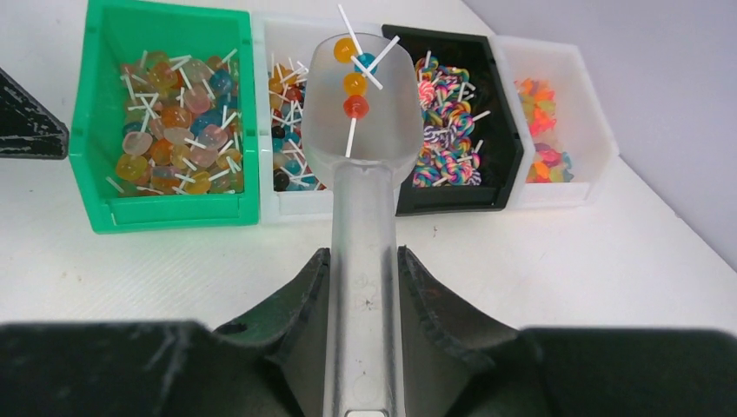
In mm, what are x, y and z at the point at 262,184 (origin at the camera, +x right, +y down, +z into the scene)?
(-84, -22, 298)

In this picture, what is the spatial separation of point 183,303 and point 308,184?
0.145 metres

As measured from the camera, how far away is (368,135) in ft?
0.562

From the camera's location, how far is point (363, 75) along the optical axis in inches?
7.18

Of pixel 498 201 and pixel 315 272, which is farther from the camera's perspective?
pixel 498 201

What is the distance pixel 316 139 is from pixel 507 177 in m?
0.253

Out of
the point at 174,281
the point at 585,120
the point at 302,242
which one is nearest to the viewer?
the point at 174,281

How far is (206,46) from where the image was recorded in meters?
0.344

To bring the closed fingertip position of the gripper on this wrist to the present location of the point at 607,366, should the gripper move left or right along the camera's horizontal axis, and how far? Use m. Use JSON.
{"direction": "right", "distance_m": 0.021}

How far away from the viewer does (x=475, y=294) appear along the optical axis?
0.373 m

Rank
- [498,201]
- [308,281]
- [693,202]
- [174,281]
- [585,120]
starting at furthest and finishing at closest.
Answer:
1. [693,202]
2. [585,120]
3. [498,201]
4. [174,281]
5. [308,281]

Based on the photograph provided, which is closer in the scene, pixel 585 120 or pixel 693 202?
pixel 585 120

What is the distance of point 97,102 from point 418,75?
0.942ft

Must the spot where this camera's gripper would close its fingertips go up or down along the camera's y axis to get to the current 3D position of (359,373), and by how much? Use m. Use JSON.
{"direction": "down", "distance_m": 0.030}

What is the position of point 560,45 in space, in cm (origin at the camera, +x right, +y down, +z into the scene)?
(21.7, -18.9, 42.3)

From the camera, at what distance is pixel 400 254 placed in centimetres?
13.6

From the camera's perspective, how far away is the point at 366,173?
0.524ft

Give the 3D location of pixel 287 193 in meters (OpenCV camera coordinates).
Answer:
(-0.068, -0.016, 0.313)

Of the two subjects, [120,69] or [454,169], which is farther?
[454,169]

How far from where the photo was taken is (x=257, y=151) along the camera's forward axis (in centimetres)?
28.4

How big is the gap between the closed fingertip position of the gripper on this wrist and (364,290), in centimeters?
2.3

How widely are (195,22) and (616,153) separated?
1.399ft

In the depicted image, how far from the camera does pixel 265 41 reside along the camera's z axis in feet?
1.130

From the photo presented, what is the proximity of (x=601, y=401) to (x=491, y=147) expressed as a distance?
0.383 m

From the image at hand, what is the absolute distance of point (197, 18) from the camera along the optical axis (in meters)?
0.318

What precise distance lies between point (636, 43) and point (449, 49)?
8.35 inches

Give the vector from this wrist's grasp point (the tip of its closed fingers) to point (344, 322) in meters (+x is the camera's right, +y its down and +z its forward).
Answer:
(-0.007, 0.018, -0.030)
